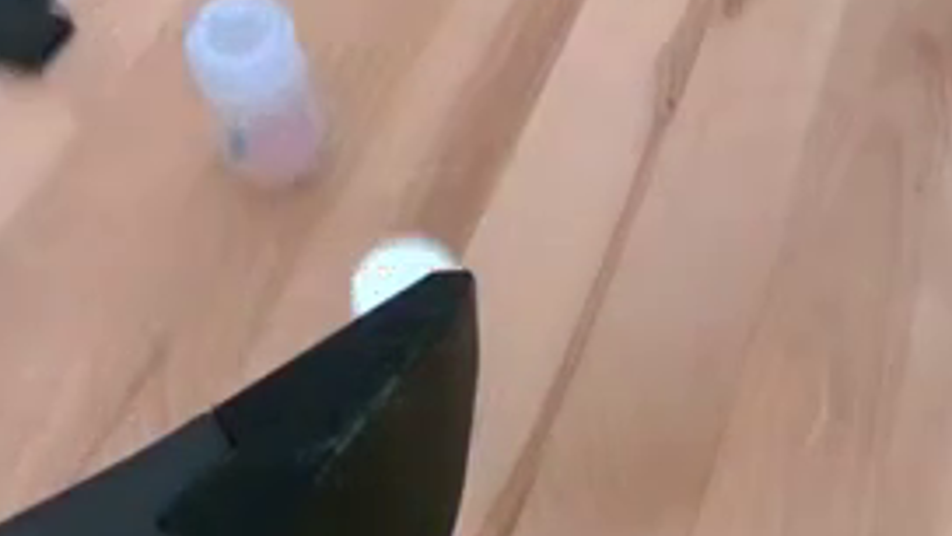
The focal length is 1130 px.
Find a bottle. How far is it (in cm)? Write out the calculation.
Position in the image: (246, 54)
Opposite edges: (211, 107), (306, 72)
Apparent size = √((306 - 211)² + (107 - 72)²) = 101 px
Real size ≈ 2.9 cm
Depth = focal length · real size / apparent size = 1130 · 2.9 / 101 = 32.4 cm
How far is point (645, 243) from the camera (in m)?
0.365
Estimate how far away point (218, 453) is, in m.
0.068
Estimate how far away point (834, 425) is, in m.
0.331
